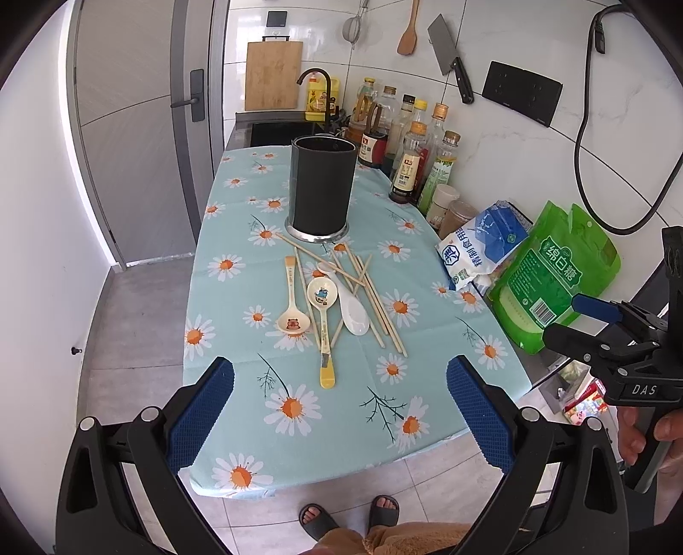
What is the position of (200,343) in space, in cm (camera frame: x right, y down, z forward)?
(-18.0, 7.3, 29.3)

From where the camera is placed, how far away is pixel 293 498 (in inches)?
31.21

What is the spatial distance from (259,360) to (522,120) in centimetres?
55.9

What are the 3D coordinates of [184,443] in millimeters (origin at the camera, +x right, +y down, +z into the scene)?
(-51, 51, 63)

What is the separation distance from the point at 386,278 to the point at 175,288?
1458mm

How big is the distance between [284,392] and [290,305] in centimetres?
12.0

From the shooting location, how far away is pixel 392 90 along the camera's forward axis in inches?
22.62

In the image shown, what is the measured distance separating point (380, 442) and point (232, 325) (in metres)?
0.230

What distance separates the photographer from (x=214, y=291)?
1.150 feet

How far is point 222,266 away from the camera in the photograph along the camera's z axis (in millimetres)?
385

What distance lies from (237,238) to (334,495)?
102.4 centimetres

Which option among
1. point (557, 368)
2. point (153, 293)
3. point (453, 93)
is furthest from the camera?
point (153, 293)

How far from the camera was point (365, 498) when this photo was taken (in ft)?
2.696

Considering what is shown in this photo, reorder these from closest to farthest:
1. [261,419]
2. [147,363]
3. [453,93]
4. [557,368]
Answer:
[261,419] < [557,368] < [453,93] < [147,363]

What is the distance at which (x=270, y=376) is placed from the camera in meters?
0.282

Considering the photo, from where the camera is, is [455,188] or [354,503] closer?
[455,188]

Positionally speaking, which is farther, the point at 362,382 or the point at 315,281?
the point at 315,281

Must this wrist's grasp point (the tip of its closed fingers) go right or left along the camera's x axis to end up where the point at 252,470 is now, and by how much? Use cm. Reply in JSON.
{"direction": "left", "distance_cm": 9.2}

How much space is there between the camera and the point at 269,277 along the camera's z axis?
1.259ft

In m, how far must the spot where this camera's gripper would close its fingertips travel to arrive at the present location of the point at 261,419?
0.181

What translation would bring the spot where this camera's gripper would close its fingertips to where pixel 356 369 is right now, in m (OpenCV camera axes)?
(0.015, 0.065, 0.174)

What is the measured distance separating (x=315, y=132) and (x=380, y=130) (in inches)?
22.56

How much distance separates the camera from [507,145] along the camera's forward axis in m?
0.365

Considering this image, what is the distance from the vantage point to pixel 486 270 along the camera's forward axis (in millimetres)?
404

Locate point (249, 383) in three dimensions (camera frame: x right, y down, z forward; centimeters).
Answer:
(-10.6, 11.1, 27.2)

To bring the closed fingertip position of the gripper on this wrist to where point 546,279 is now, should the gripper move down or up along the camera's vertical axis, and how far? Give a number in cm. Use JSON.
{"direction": "up", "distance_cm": 4.4}
